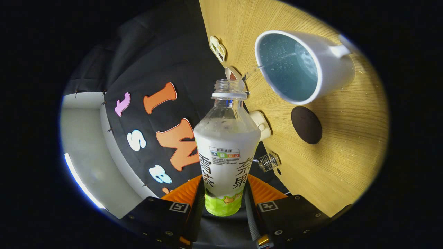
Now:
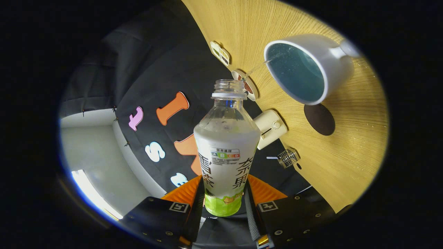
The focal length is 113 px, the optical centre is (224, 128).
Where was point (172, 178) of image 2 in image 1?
[151, 170]
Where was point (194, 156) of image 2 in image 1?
[175, 149]
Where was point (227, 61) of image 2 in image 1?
[222, 57]
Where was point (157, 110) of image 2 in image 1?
[145, 98]
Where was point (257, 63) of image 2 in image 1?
[251, 62]
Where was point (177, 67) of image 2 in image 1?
[172, 57]
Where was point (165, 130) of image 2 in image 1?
[149, 119]
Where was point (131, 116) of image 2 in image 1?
[118, 101]
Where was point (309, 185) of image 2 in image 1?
[287, 191]
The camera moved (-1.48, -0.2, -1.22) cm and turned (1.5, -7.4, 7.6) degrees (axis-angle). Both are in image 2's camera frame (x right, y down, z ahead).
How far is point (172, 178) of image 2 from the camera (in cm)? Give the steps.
In image 1: (151, 170)
Lens distortion: too large to triangulate
Depth ≈ 84.6 cm
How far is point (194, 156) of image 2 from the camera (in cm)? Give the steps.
In image 1: (175, 149)
Lens distortion: too large to triangulate
Depth ≈ 74.9 cm
